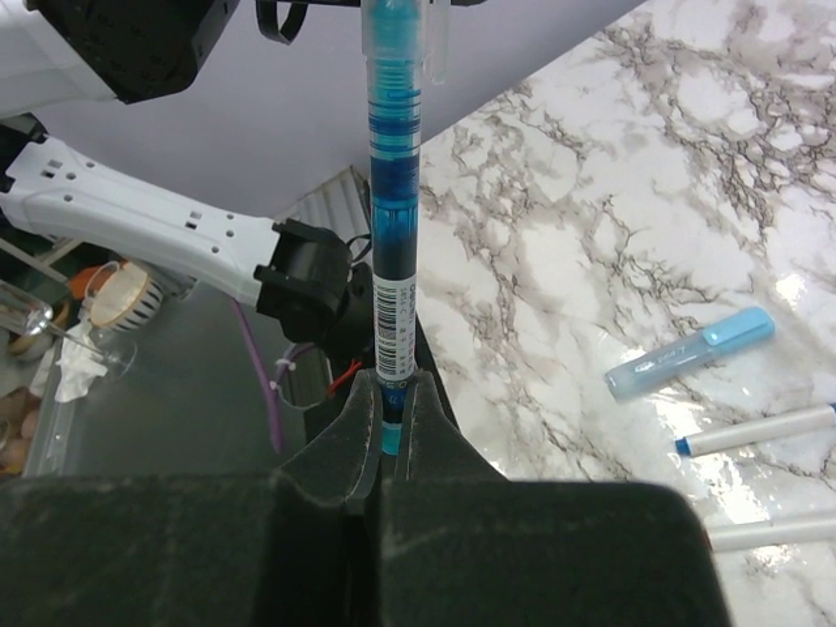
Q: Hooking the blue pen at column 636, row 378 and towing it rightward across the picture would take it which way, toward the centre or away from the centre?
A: Away from the centre.
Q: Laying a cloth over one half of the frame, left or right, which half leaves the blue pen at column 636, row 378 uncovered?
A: Left.
